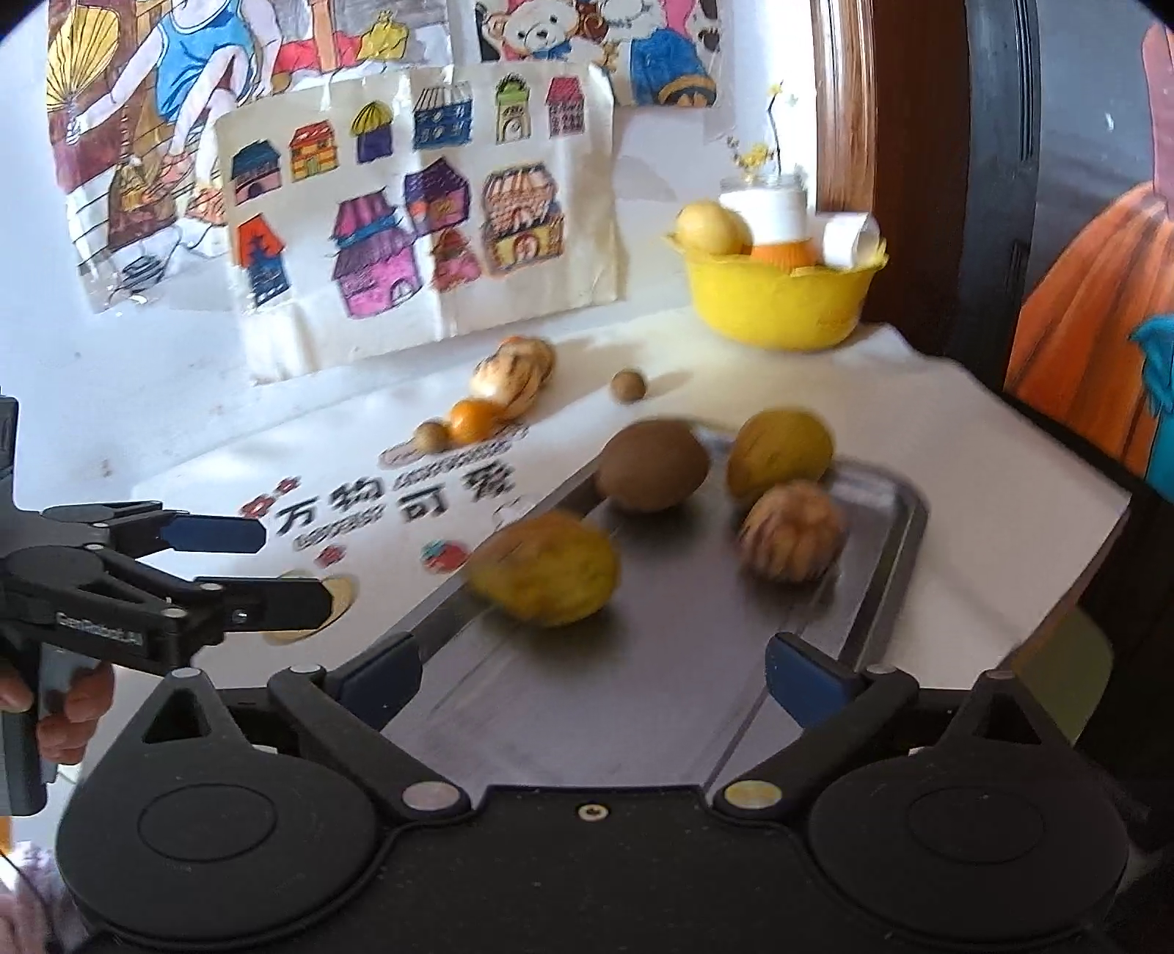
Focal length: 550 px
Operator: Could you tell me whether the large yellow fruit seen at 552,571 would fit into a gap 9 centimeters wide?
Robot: Yes.
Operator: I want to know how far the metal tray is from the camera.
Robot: Around 23.2 centimeters.
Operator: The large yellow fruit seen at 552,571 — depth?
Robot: Around 23.6 centimeters.
